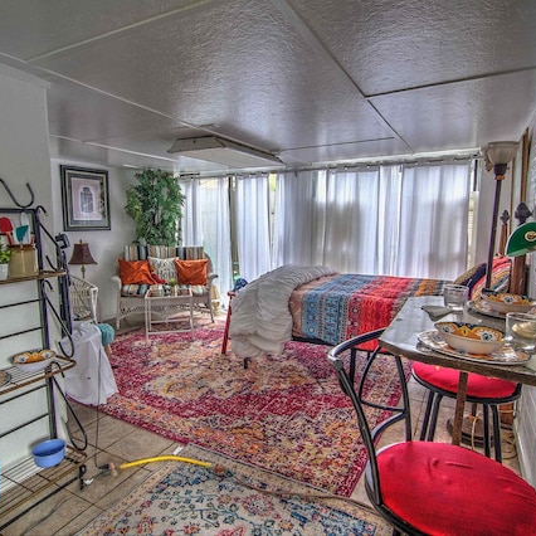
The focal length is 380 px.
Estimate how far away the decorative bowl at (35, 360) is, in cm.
181.8
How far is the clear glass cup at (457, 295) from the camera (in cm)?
171.5
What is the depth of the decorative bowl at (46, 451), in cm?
196.1
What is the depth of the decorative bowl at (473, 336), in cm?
109.5
